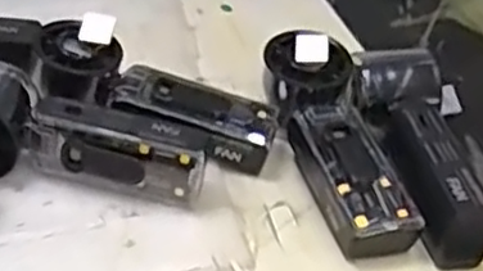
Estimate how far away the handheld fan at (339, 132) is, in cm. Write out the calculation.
Edge pixels: (289, 30), (388, 254)
Real size ≈ 15.2 cm
Size in pixels = √((388 − 289)² + (254 − 30)²) = 245 px
Focal length ≈ 800 px
Depth = focal length × real size / size in pixels = 800 × 15.2 / 245 = 49.6 cm
